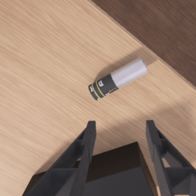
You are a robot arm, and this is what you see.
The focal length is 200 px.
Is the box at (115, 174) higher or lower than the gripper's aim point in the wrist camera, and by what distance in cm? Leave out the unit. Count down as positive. 8.4
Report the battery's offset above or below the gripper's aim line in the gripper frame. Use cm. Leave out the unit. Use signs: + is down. -2.5
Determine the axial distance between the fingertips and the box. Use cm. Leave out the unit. 4.3
